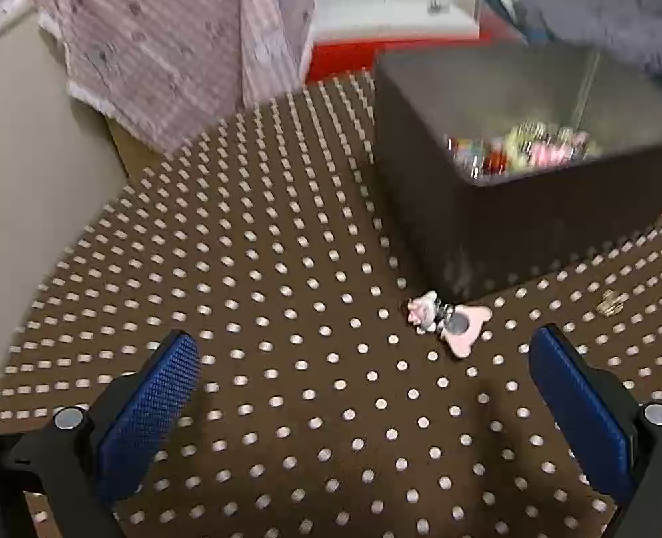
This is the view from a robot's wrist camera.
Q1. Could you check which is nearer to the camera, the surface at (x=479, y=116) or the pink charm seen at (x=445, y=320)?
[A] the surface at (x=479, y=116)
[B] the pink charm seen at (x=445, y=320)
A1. B

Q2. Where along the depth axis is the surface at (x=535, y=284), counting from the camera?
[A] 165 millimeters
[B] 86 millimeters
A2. A

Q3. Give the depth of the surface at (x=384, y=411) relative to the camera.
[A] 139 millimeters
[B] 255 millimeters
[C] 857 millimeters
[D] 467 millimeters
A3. A

